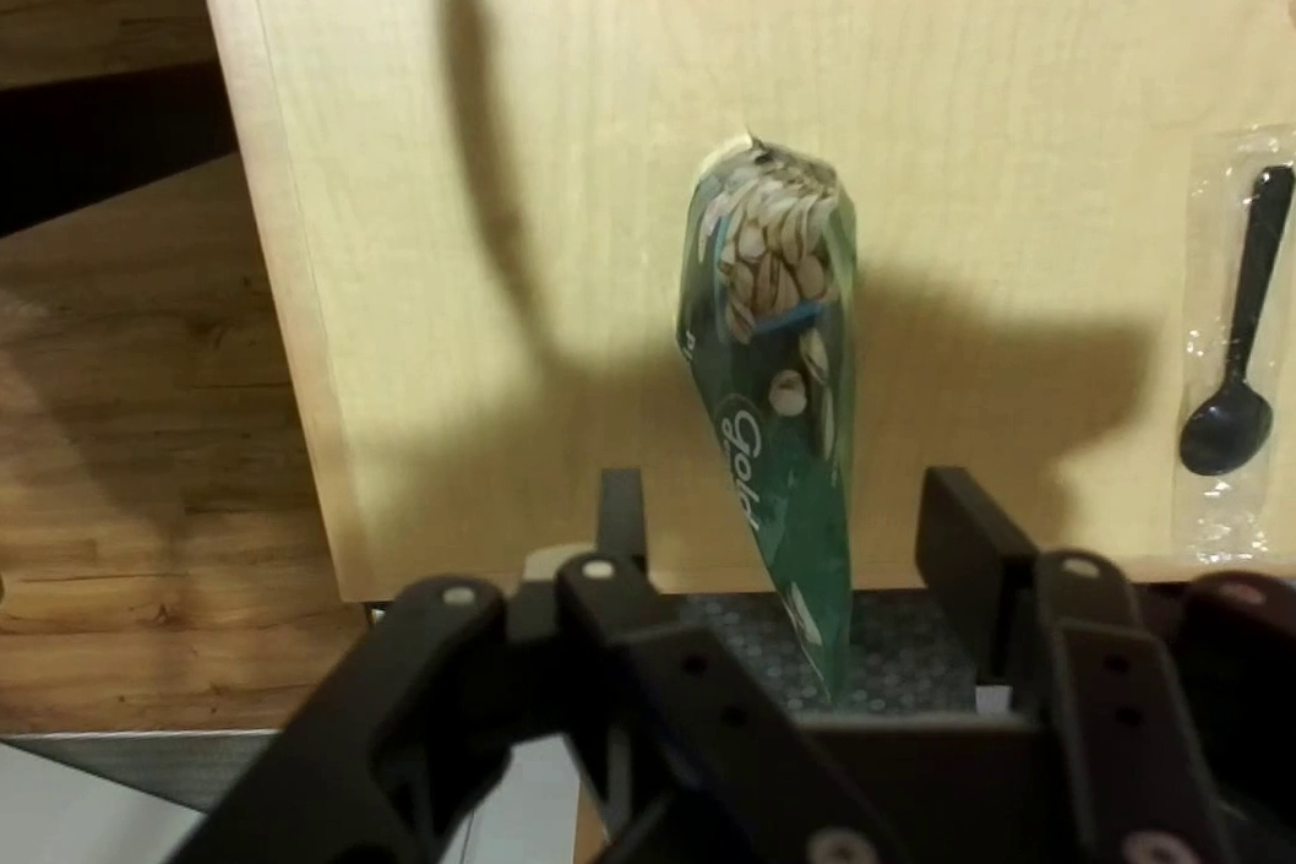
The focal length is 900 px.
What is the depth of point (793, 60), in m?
0.345
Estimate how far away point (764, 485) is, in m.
0.280
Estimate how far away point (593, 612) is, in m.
0.113
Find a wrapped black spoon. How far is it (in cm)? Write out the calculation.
Position in the image: (1239, 378)
Edge pixels: (1185, 340), (1283, 346)
Size in the image = √((1283 − 1185)² + (346 − 340)²) = 98 px
Real size ≈ 4.2 cm
Depth = focal length × real size / size in the image = 900 × 4.2 / 98 = 38.6 cm
